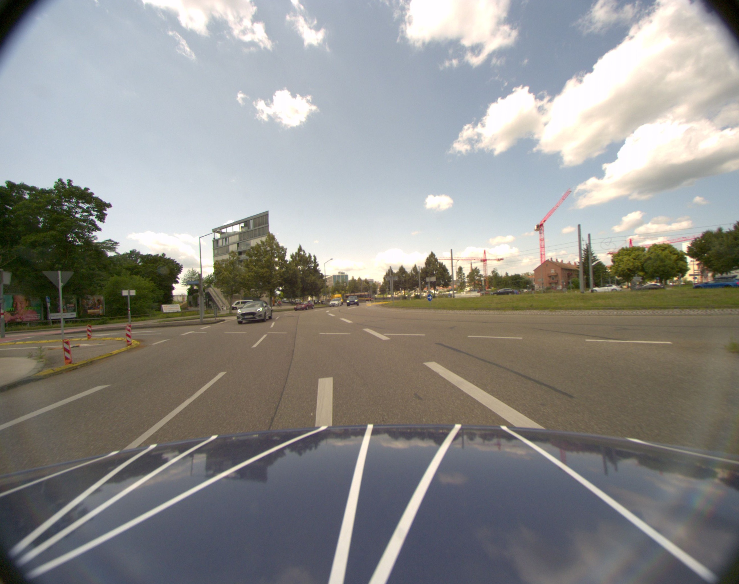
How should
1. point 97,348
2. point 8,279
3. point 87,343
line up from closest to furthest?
point 97,348 < point 87,343 < point 8,279

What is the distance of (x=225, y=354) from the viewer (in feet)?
27.5

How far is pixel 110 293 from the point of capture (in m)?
37.1

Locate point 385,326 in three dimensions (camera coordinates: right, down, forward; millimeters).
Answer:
(720, 1517, 12704)

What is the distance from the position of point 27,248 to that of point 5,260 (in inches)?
96.8

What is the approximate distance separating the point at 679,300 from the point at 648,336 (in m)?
12.1

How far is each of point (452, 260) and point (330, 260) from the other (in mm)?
25822

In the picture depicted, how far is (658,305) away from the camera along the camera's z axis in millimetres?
12552

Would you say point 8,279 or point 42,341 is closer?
point 42,341

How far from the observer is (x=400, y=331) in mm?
10588

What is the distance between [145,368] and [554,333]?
12.2m

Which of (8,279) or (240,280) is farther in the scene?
(240,280)

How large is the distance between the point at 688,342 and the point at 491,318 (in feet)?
22.4

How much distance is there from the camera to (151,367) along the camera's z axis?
7.17 meters

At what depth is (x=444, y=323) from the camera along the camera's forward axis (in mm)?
12421

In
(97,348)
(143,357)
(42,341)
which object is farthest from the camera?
(42,341)

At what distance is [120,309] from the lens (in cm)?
3822

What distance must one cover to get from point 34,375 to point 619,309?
21550 millimetres

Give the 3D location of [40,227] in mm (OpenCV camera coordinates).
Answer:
(-34061, -6920, 26751)

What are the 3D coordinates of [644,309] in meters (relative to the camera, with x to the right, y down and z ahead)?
(12.44, 0.68, 11.79)

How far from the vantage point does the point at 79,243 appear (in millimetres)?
26950

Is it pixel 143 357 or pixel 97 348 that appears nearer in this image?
pixel 143 357

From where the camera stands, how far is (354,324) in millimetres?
14251
